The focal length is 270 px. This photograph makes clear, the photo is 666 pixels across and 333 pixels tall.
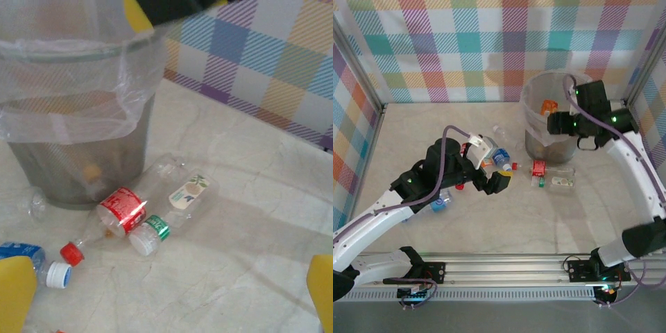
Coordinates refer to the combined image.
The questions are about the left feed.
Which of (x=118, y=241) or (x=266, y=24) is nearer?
(x=118, y=241)

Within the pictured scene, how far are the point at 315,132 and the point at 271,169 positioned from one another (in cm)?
22.7

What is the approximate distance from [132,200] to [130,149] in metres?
0.077

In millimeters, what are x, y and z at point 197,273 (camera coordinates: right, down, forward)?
(46, 158, 400)

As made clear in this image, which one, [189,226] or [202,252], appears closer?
[202,252]

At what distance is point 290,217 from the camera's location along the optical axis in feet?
1.582

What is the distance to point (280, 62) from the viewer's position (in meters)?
0.631

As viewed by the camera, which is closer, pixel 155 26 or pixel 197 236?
pixel 155 26

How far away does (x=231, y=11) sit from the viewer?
624 millimetres

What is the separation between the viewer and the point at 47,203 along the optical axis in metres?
0.455

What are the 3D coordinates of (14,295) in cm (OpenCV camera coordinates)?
(-4.6, 3.9, 8.2)

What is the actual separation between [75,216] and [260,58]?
0.549 metres

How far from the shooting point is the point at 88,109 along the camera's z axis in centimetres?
28.1

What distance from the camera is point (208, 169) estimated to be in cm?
54.2

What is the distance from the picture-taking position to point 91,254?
40.5 centimetres

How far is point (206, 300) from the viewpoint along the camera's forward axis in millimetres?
375

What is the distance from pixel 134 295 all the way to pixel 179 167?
21.7cm
